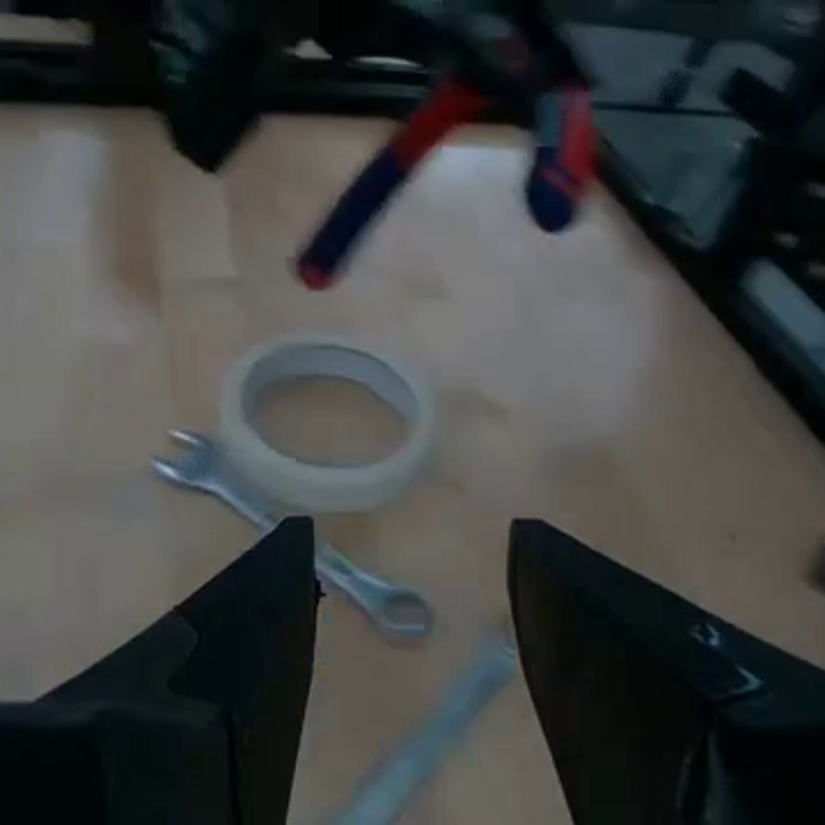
### My fingers vs the white tape roll @ (x=331, y=418): how far apart, left to right? Reply in plain English.
The left/right displacement of the white tape roll @ (x=331, y=418) relative to the tool tip is 0.6 inches to the left.

### Estimate how much forward motion is left before the fingertips draw even with the white tape roll @ (x=331, y=418). Reply in plain English.
The gripper's remaining advance to be level with the white tape roll @ (x=331, y=418) is 9.6 inches.

